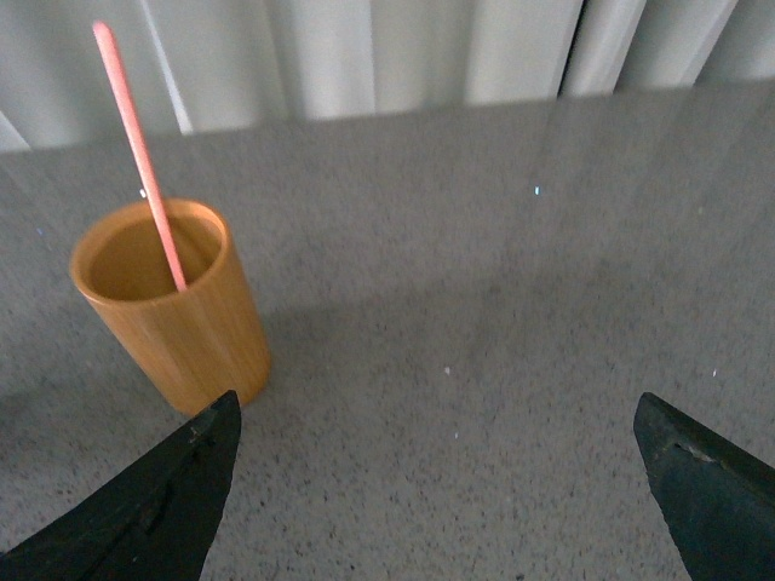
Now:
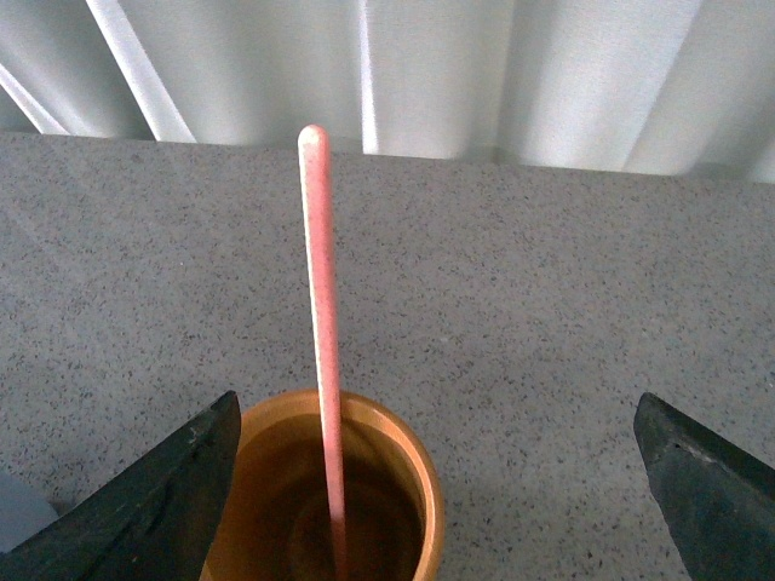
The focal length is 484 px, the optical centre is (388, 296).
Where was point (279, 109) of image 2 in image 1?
[101, 109]
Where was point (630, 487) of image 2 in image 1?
[398, 284]
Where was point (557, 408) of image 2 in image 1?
[346, 254]
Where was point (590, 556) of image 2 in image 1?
[377, 325]
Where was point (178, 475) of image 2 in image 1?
on the gripper
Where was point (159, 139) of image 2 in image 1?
out of view
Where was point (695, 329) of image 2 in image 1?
[430, 193]
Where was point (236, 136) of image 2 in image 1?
[68, 136]
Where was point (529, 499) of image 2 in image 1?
[334, 306]
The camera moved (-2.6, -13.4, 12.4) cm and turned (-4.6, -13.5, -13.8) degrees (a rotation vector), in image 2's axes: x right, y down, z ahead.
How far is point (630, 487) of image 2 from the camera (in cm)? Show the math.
In image 1: (398, 284)
Lens distortion: small
Corrected for the turn = (398, 284) rotated by (4.6, 13.5, 13.8) degrees = (522, 261)
Parallax in y = 261 - 487 = -226 px
Pixels from centre = 261 - 296 = -35 px
Depth = (focal length * move down - pixels from centre * move ahead) / parallax = (484 * (-13.4) - (-35) * 12.4) / (-226) = (-6485.6 - (-434)) / (-226) = -6051.6 / (-226) = 26.8 cm
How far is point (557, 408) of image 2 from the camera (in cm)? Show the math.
In image 1: (346, 254)
Lens distortion: small
Corrected for the turn = (346, 254) rotated by (4.6, 13.5, 13.8) degrees = (476, 219)
Parallax in y = 219 - 408 = -189 px
Pixels from centre = 219 - 296 = -77 px
Depth = (focal length * move down - pixels from centre * move ahead) / parallax = (484 * (-13.4) - (-77) * 12.4) / (-189) = (-6485.6 - (-954.8)) / (-189) = -5530.8 / (-189) = 29.3 cm
